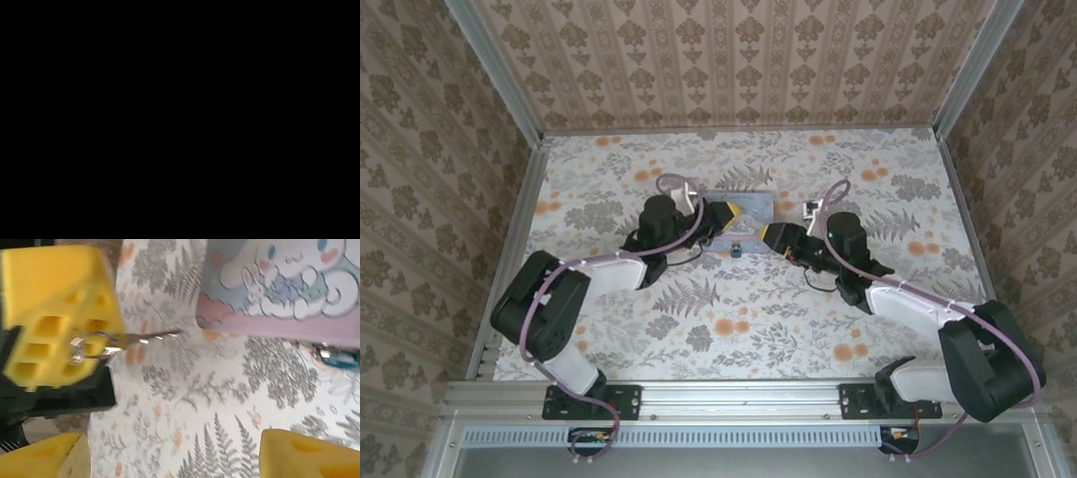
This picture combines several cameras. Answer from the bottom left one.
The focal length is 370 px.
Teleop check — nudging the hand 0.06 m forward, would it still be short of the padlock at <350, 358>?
yes

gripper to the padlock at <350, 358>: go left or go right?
right

